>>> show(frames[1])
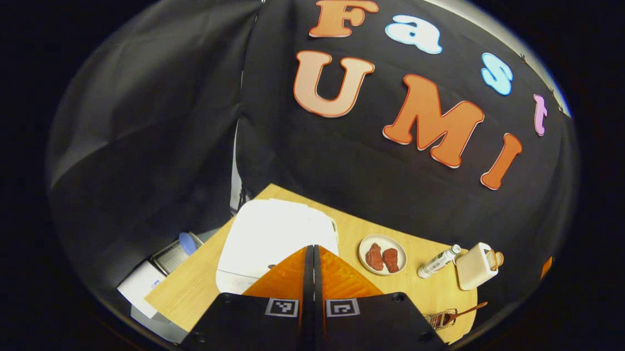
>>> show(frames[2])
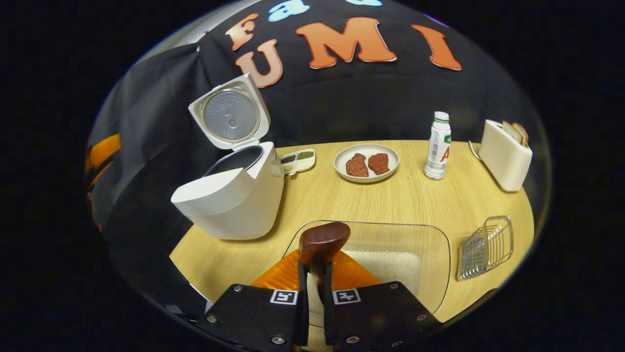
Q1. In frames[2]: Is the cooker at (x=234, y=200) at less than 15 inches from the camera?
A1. Yes.

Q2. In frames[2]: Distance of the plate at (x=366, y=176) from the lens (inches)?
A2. 15.9 inches.

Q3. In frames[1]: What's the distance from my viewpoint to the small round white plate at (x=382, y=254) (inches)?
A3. 21.3 inches.

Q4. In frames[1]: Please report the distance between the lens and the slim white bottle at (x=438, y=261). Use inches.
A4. 16.0 inches.

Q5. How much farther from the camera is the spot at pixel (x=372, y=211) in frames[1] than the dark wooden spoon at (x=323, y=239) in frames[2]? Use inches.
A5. 27.9 inches.

